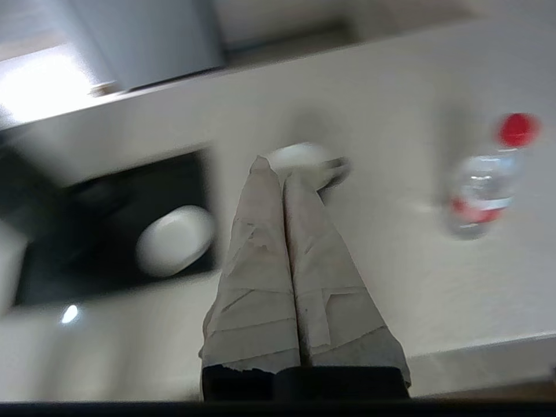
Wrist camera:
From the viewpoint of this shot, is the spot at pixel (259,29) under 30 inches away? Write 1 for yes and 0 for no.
0
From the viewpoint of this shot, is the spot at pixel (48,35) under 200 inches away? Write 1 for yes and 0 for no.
1
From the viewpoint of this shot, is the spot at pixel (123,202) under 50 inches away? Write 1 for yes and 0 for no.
1
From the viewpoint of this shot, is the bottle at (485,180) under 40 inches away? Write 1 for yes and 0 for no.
1
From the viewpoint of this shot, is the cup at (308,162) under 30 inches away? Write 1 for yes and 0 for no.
1
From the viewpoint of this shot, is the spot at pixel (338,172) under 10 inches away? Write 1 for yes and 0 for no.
0
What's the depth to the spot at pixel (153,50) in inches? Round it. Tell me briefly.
Approximately 66 inches.
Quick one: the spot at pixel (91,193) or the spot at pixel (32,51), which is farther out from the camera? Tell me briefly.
Looks like the spot at pixel (32,51).
